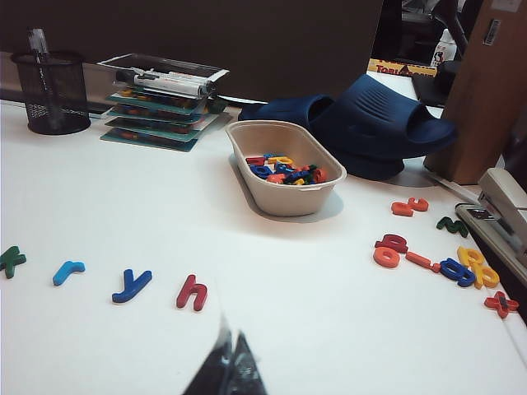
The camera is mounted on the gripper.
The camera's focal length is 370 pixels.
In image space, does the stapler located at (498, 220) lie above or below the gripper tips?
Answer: Above.
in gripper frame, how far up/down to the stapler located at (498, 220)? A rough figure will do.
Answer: 6 inches down.
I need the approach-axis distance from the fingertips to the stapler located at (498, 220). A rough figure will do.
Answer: 11 inches.
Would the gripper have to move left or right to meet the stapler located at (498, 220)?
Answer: Right.
